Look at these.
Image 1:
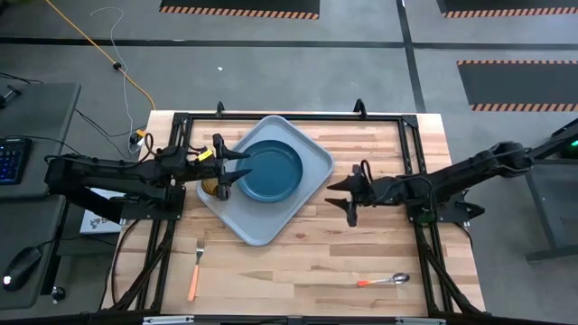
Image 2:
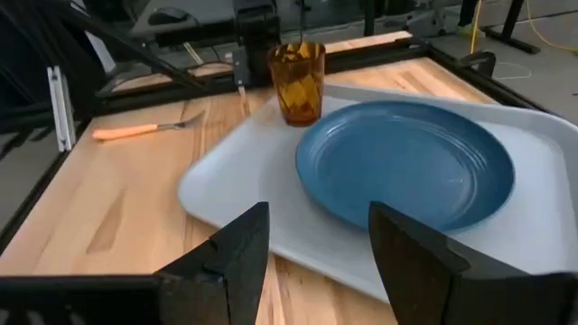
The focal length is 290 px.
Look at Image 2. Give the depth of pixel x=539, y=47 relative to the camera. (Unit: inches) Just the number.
99.9
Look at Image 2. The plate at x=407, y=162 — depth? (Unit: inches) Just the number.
15.0
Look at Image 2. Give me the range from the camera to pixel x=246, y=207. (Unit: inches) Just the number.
14.1
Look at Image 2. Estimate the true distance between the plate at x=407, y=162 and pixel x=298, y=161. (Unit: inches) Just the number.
5.6
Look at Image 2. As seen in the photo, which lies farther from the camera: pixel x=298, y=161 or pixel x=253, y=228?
pixel x=298, y=161
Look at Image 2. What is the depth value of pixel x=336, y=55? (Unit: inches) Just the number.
26.2
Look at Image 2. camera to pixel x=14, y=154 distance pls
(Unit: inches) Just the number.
20.6
